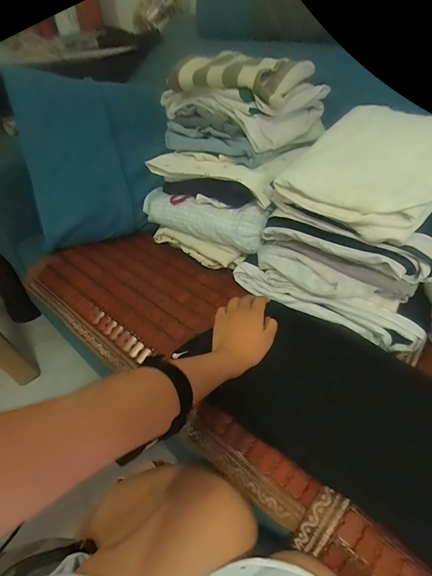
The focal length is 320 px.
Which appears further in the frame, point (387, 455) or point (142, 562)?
point (387, 455)

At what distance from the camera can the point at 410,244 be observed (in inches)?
15.97

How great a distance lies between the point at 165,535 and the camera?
320 mm

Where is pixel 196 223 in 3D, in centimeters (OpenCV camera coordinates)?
(-3.5, -11.7, 57.8)

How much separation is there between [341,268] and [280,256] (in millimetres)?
104

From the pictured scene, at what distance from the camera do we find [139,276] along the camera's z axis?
0.607 meters

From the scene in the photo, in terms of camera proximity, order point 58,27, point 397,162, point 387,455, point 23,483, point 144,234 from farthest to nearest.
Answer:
point 58,27 > point 144,234 > point 397,162 > point 387,455 > point 23,483

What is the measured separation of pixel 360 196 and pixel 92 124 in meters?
0.608

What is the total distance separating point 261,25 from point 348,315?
722mm

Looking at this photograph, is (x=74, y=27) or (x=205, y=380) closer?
(x=205, y=380)

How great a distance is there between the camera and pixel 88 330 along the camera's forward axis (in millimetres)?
540

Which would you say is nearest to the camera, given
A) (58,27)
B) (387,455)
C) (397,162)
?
(387,455)

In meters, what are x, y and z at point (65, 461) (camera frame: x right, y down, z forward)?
(-0.111, 0.128, 0.236)

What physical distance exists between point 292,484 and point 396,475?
14.5 cm

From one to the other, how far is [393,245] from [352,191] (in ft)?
0.302

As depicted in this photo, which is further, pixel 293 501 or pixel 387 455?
pixel 387 455

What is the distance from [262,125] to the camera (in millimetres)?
524

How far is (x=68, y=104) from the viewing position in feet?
1.948

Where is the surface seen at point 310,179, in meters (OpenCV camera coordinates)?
(0.136, -0.155, 0.455)

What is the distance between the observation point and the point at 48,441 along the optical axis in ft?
0.751

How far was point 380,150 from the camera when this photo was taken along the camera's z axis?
1.507ft

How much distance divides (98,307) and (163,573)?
37.9 centimetres

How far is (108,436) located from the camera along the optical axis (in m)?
0.259
